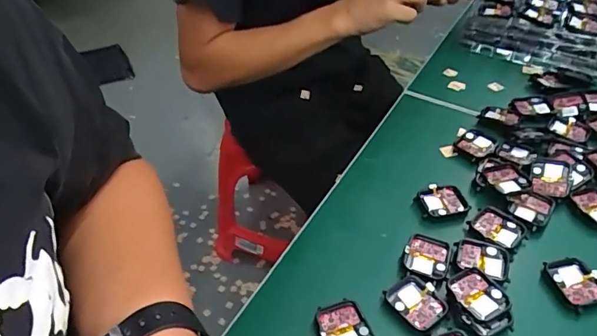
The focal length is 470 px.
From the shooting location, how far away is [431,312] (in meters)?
0.375

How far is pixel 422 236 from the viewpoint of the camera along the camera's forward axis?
42.8 cm

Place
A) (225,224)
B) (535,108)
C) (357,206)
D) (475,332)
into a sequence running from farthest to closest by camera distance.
(225,224)
(535,108)
(357,206)
(475,332)

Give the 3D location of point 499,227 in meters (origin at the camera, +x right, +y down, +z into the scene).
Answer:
(0.184, 0.055, 0.434)

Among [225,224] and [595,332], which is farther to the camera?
[225,224]

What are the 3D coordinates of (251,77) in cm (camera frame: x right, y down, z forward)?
(-7.2, -13.8, 71.9)

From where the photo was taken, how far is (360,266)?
16.21 inches

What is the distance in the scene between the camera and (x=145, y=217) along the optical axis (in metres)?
0.363

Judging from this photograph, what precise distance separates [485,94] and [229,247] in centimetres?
79.9

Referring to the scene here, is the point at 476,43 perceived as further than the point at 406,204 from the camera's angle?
Yes

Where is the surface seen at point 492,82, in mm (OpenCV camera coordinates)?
(249, -110, 609)

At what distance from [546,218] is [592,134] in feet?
0.480

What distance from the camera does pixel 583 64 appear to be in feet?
2.027

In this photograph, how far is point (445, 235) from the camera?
430mm

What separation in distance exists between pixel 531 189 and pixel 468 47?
11.70 inches

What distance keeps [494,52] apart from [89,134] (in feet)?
1.813

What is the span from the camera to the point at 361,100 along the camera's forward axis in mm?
897

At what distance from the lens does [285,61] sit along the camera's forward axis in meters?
0.687

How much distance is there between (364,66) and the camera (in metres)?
0.945

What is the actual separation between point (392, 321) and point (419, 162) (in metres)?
0.193

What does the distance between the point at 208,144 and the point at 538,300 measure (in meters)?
1.344

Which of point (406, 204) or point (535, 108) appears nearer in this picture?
point (406, 204)

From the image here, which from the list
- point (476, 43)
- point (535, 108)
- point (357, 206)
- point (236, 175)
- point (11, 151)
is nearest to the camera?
point (11, 151)
